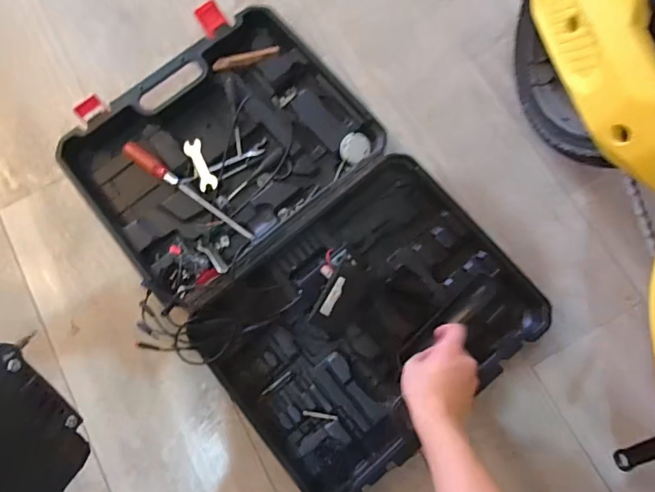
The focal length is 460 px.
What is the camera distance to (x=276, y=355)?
0.654 meters

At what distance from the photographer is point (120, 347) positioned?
25.43 inches

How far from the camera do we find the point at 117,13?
30.72 inches

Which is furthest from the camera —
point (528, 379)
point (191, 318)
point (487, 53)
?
point (487, 53)

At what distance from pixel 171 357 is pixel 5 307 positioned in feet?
0.858

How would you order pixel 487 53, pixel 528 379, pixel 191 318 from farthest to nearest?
pixel 487 53 > pixel 528 379 > pixel 191 318

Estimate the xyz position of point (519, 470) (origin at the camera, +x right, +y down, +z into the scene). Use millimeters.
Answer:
(264, 310, 657)

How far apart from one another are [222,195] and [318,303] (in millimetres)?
228

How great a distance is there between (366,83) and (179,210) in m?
0.373

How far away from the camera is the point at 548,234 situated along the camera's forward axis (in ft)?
2.401

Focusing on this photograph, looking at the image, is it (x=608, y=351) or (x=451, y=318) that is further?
(x=608, y=351)

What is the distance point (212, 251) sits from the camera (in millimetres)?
684

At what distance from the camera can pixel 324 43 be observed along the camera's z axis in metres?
0.776

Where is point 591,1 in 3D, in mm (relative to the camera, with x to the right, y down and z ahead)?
(276, -257, 497)

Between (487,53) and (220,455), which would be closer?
(220,455)

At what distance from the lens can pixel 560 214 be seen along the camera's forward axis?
0.739 meters

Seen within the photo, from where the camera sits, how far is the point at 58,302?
666mm

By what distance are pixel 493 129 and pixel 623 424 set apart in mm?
475

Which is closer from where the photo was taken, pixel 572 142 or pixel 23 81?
pixel 572 142

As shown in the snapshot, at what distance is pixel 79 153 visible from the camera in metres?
0.685

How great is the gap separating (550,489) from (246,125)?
0.683m

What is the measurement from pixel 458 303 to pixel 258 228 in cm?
30.6

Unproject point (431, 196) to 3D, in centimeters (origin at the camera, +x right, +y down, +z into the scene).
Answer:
(15.7, -7.5, 71.1)
